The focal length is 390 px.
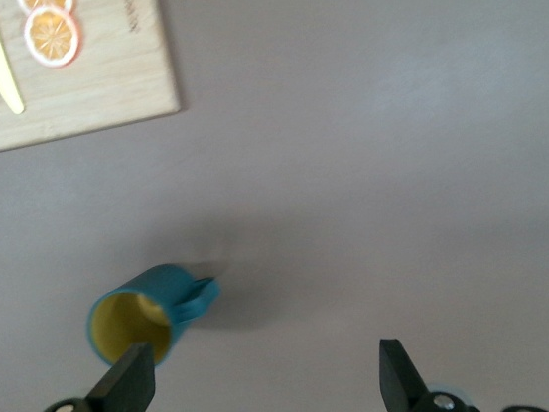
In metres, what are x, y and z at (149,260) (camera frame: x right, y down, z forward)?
(-0.141, 0.062, 0.441)

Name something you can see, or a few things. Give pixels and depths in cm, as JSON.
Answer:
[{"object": "cup", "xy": [143, 315], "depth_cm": 42.5}]

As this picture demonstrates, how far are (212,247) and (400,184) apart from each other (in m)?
0.214

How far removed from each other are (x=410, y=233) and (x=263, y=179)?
0.548 feet

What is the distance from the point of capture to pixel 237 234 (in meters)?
0.425

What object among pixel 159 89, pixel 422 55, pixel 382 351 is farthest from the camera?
pixel 159 89

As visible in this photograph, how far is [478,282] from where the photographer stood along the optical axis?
1.309ft

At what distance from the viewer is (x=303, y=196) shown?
0.411 metres

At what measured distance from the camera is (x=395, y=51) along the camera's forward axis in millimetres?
381

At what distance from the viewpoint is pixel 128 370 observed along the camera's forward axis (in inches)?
5.04

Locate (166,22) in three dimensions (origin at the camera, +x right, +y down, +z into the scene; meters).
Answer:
(-0.113, -0.193, 0.407)

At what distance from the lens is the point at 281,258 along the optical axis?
0.422m

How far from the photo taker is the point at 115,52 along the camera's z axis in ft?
1.329

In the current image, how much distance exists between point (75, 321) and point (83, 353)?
41mm

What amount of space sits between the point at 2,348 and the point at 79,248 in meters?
0.165

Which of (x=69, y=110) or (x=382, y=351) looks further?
(x=69, y=110)

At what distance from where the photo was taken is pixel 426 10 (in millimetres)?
373

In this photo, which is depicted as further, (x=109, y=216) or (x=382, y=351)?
(x=109, y=216)
